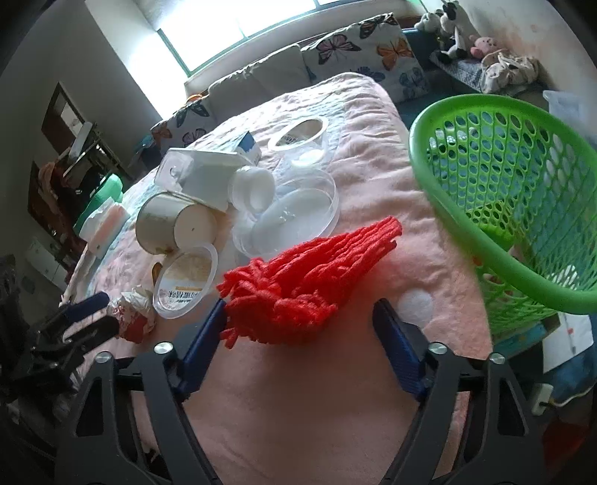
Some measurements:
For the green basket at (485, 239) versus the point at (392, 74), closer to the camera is the green basket at (485, 239).
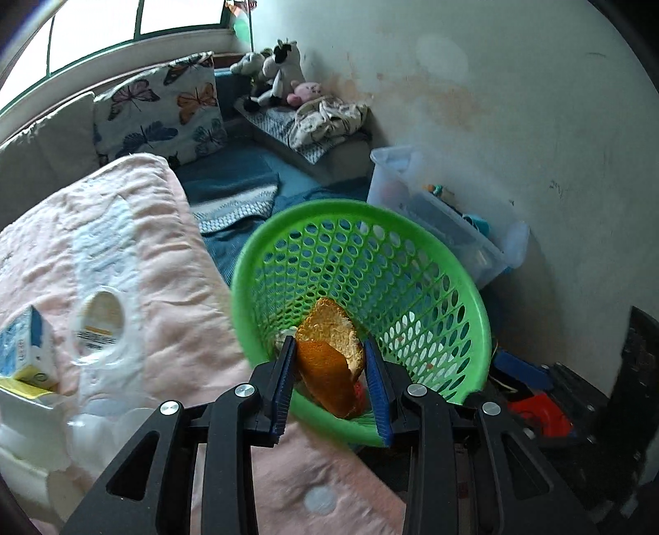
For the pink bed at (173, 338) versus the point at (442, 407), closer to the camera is the point at (442, 407).
